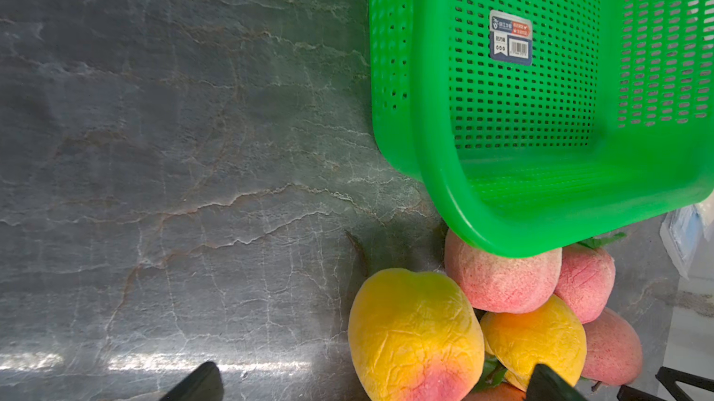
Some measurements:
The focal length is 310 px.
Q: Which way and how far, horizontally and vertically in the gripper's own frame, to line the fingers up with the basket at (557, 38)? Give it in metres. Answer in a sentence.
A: In the end effector's frame, pointing the fingers straight at the basket at (557, 38) calls for a shift of 0.180m right and 0.084m up.
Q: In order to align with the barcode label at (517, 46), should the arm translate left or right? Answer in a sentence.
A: The barcode label at (517, 46) lies to the gripper's right.
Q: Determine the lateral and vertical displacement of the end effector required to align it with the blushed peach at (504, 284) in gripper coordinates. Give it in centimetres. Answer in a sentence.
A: The sideways and vertical offset from the gripper's axis to the blushed peach at (504, 284) is 8.3cm right and 4.0cm down.
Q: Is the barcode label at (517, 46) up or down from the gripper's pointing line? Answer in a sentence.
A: In gripper coordinates, pointing straight at the barcode label at (517, 46) requires the gripper to move up.
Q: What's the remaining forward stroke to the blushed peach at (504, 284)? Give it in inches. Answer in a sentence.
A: The approach depth from the fingertips to the blushed peach at (504, 284) is about 3.5in.
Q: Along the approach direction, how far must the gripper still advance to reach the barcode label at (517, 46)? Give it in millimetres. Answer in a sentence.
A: The remaining forward travel before the fingers are even with the barcode label at (517, 46) is 231mm.
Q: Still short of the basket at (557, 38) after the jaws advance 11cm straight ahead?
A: Yes
